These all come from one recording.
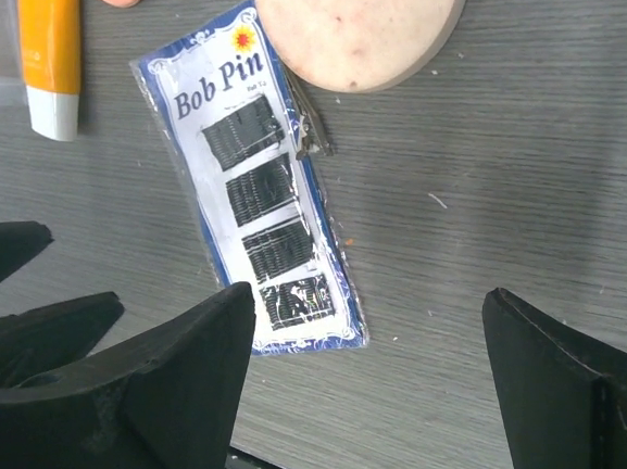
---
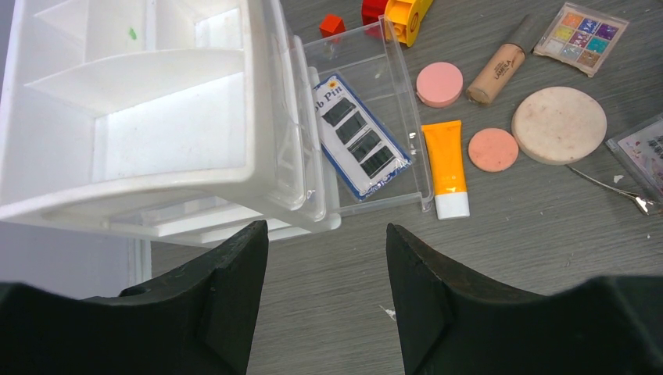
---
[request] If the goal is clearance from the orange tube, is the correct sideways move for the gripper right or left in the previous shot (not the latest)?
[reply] right
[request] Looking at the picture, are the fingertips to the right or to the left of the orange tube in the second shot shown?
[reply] left
